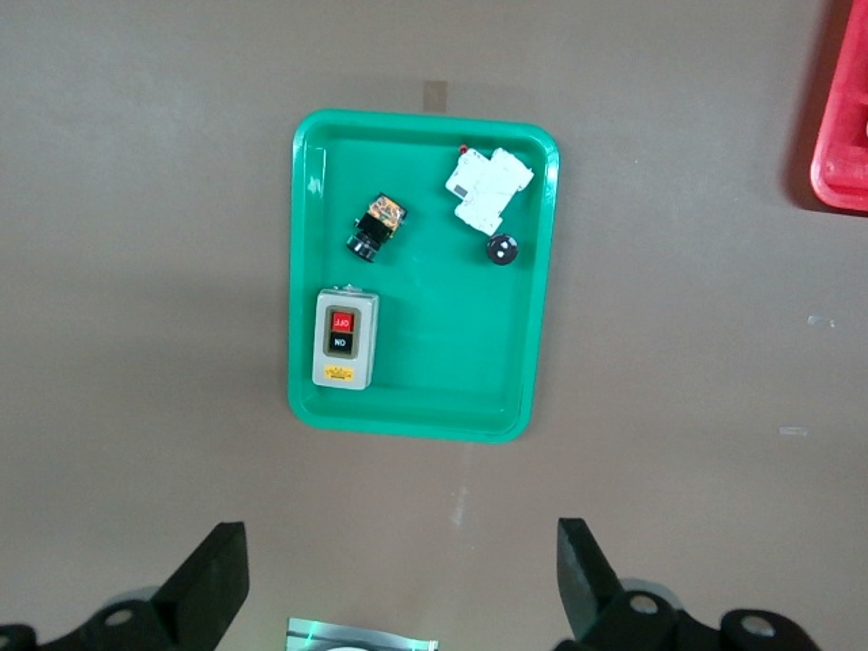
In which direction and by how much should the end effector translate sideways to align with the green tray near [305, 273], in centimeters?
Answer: 12.7cm to the left
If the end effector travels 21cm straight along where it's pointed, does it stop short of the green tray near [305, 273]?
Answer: Yes
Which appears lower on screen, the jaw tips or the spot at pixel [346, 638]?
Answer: The spot at pixel [346, 638]
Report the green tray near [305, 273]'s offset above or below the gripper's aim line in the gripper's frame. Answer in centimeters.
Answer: 8.9cm up
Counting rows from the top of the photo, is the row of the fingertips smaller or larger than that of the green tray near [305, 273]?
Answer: Larger
